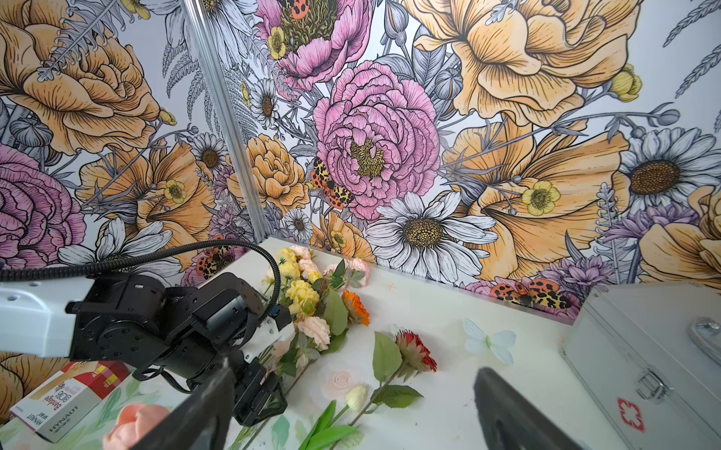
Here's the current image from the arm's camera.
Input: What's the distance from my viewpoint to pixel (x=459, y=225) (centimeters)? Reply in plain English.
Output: Pixel (x=459, y=225) has a depth from the camera of 60.6cm.
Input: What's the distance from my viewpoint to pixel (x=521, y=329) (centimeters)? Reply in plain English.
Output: Pixel (x=521, y=329) has a depth from the camera of 53.6cm.
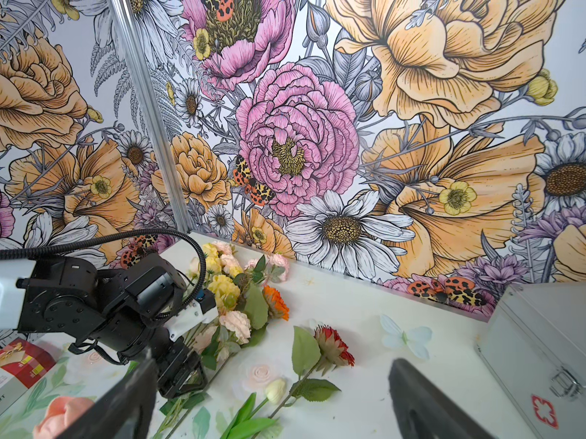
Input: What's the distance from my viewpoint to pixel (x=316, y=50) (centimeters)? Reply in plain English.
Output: Pixel (x=316, y=50) has a depth from the camera of 52.2cm.
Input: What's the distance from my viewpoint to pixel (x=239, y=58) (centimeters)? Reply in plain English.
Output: Pixel (x=239, y=58) has a depth from the camera of 59.8cm.
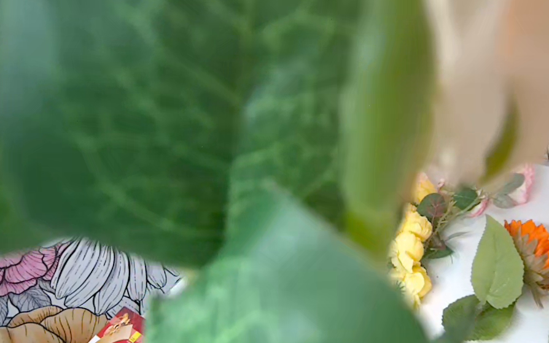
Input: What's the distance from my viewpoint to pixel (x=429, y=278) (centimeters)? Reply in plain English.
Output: Pixel (x=429, y=278) has a depth from the camera of 48.0cm.
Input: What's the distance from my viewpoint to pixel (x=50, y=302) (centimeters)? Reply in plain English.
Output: Pixel (x=50, y=302) has a depth from the camera of 70.5cm.
